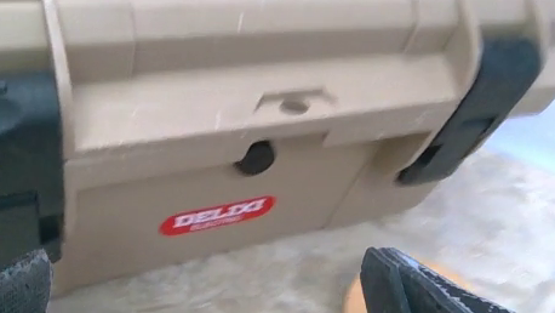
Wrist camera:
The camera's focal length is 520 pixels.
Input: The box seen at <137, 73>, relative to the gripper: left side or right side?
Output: Left
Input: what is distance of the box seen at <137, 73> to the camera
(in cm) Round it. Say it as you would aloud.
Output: Twenty centimetres
